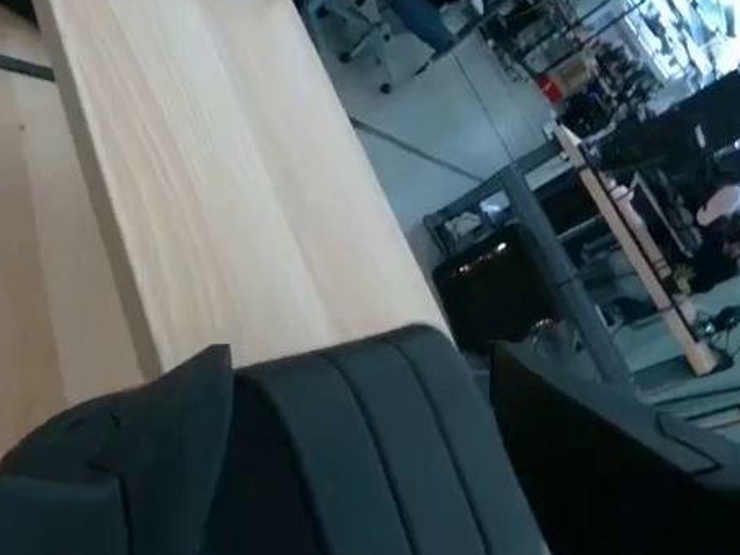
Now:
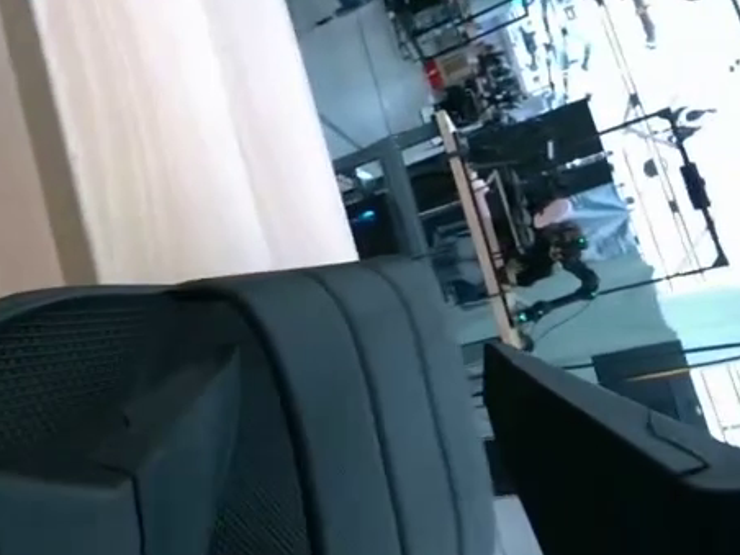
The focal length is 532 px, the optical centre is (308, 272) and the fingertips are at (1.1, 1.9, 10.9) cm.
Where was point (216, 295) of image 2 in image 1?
[244, 383]
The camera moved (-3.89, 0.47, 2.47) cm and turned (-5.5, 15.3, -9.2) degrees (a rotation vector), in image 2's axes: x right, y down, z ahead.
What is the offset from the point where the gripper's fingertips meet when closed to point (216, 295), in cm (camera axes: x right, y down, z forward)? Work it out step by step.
Same point in image 1: (244, 383)
Lens distortion: small
With the camera's turn undone = (244, 383) rotated by (5.5, -15.3, 9.2) degrees = (80, 313)
Shift in x = 80 - 216 = -136 px
Pixels from centre = 80 - 308 = -228 px
Depth = (focal length × move right - pixels from centre × move ahead) / shift = (532 × (-3.89) - (-228) × 2.47) / (-136) = (-2069.48 - (-563.16)) / (-136) = -1506.32 / (-136) = 11.1 cm
Right of the camera = (x - centre x) × depth / focal length = (216 - 308) × 11.1 / 532 = -1.9 cm
Down from the camera = (y - centre y) × depth / focal length = (295 - 272) × 11.1 / 532 = 0.5 cm
Offset = (right, down, depth) - fingertips = (-1.9, 0.5, 11.1) - (1.1, 1.9, 10.9) = (-3.0, -1.4, 0.2) cm
Between the fingers? maybe
